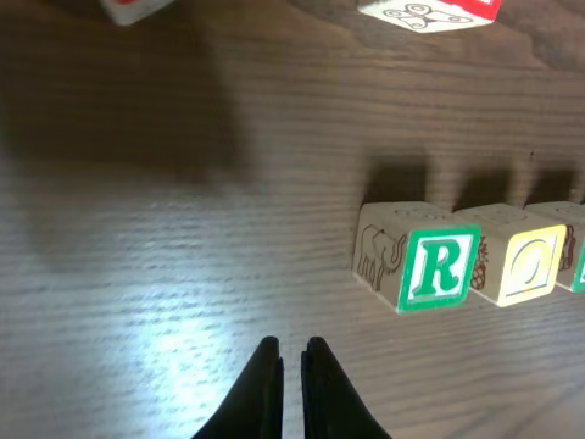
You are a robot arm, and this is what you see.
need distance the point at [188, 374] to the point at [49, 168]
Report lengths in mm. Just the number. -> 84
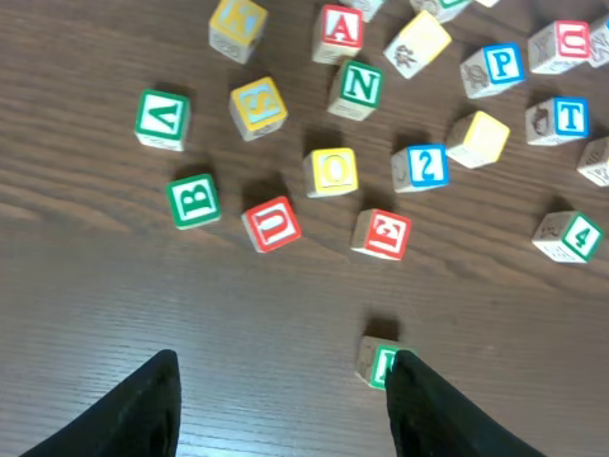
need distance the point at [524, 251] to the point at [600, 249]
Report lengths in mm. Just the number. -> 75
